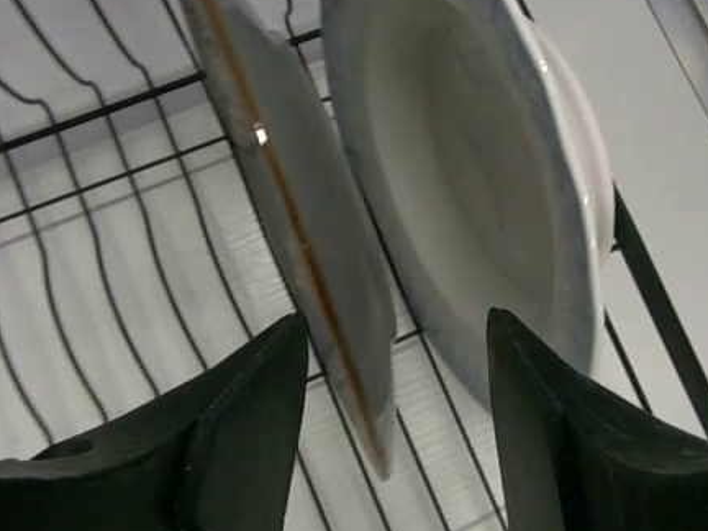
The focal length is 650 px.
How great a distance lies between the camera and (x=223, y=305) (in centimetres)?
35.0

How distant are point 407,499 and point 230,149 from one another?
0.683 ft

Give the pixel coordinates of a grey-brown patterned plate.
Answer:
[287, 189]

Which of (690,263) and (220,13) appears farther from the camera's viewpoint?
(690,263)

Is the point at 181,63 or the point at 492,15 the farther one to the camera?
the point at 181,63

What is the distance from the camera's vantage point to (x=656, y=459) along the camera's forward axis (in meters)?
0.06

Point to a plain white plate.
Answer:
(466,158)

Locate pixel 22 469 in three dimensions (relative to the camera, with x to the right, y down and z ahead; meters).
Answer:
(-0.032, 0.020, 0.066)

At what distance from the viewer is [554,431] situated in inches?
3.09

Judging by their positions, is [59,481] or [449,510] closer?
[59,481]

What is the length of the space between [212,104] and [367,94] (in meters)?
0.12

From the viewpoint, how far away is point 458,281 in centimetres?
28.6

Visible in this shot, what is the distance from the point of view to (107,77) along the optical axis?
1.206ft

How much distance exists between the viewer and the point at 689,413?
34.1cm

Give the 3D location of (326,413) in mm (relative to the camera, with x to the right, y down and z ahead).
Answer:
(-13, 76, 341)

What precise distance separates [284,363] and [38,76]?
31.6cm

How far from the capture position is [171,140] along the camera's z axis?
361mm

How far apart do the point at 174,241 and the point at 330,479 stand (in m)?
0.15

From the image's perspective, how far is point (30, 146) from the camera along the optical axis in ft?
1.19
